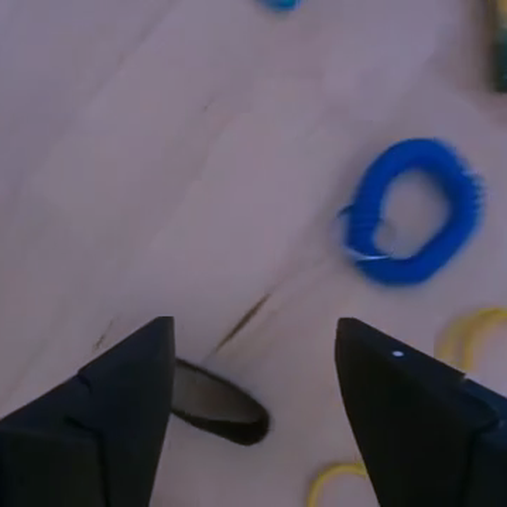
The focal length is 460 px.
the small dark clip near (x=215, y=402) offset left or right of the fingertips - 0.009 m to the left.
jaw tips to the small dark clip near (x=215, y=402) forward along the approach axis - 0.038 m.
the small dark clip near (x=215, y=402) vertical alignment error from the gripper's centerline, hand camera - 0.048 m down.
